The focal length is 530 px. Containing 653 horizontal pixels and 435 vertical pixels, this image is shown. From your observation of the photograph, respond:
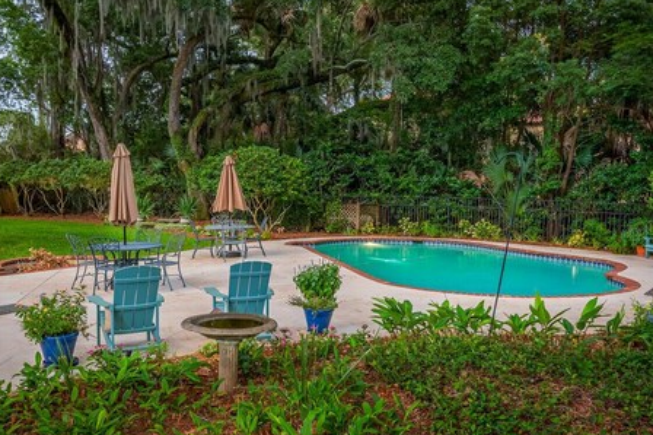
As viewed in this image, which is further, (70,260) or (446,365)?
(70,260)

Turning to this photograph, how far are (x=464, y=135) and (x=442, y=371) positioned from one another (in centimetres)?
1602

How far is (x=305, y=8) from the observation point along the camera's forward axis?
56.9ft

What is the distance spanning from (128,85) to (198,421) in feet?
66.5

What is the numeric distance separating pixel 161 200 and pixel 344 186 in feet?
23.6

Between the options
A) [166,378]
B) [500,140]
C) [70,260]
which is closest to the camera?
[166,378]

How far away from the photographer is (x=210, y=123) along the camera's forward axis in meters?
19.7

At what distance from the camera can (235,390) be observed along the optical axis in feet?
11.5

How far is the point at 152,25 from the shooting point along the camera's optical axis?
666 inches

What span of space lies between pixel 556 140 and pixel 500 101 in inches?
83.7

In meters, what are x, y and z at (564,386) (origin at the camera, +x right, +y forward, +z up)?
(1.56, 3.53, -1.11)

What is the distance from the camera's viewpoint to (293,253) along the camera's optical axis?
12580 mm

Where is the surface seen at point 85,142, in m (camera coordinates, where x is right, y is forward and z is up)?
(-11.06, 23.85, 3.44)

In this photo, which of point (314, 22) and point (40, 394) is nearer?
point (40, 394)

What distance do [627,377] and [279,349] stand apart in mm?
2481

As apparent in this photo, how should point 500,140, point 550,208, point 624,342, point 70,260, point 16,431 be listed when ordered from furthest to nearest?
point 500,140 > point 550,208 > point 70,260 > point 624,342 > point 16,431

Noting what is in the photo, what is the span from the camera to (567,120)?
54.8 feet

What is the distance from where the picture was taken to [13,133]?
2309 centimetres

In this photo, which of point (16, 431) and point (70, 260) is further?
point (70, 260)

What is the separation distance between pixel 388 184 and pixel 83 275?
1148 centimetres

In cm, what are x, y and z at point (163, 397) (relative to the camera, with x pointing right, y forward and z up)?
(-105, 334, -116)

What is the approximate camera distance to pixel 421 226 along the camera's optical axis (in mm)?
16899

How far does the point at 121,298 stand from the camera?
4.72m
